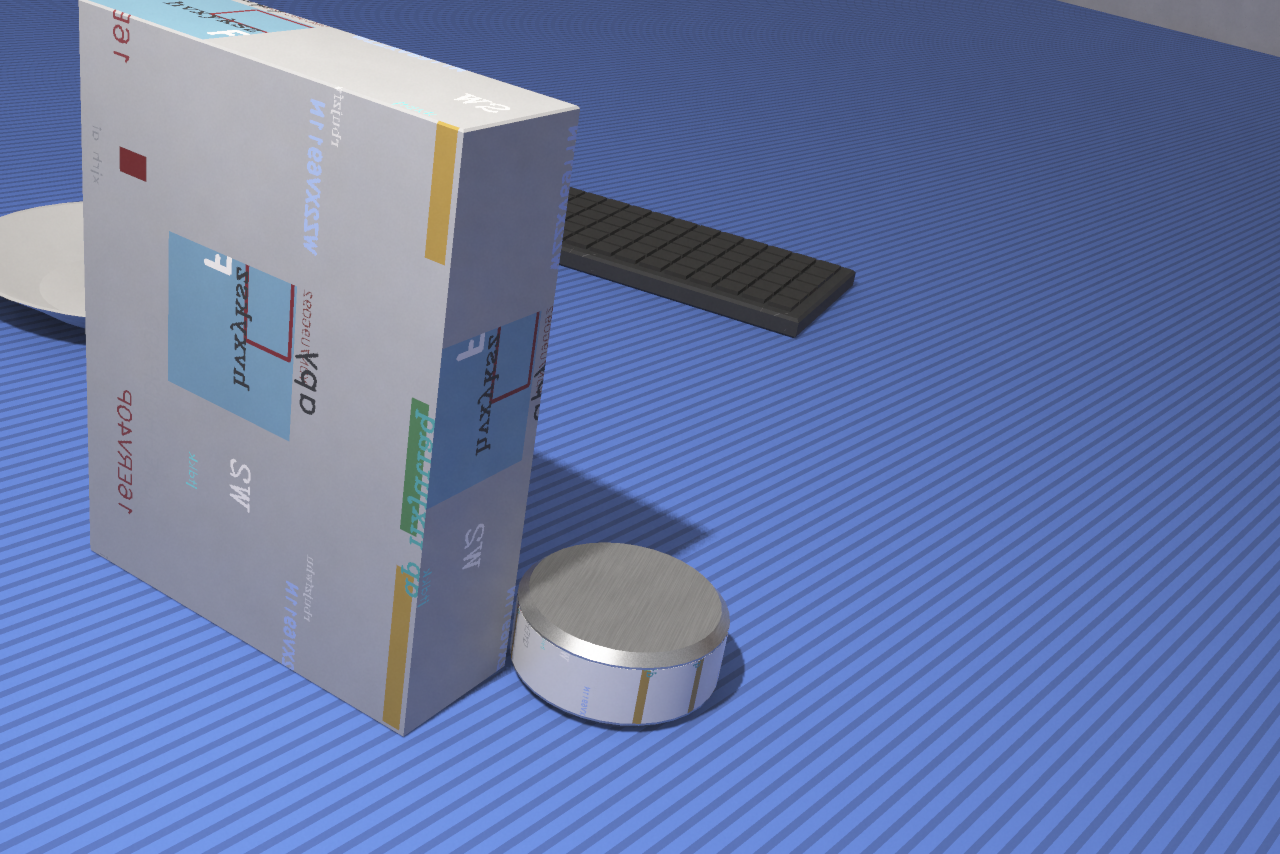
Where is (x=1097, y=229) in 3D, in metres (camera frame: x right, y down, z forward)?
(0.414, -0.179, 1.279)

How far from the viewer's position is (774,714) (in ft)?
1.845

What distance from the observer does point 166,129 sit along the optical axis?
486 mm

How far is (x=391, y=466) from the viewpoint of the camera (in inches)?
18.73

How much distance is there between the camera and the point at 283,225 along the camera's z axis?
1.539 feet

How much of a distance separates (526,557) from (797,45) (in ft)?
4.493

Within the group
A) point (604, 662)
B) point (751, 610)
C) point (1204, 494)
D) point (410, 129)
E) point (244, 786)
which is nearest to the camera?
point (410, 129)

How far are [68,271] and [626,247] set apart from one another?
1.201 feet

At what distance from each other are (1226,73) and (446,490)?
206.8 centimetres

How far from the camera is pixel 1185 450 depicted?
861 mm

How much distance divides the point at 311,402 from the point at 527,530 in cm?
19.0

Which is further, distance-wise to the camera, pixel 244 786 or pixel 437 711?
pixel 437 711

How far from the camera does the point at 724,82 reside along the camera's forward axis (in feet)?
5.216

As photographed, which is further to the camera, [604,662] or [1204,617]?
[1204,617]

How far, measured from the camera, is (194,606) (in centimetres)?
56.2

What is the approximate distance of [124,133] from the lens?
1.637ft

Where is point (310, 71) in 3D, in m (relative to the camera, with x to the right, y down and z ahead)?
(-0.105, -0.113, 0.449)

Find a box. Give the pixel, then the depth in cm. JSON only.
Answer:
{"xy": [316, 336], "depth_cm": 47.7}
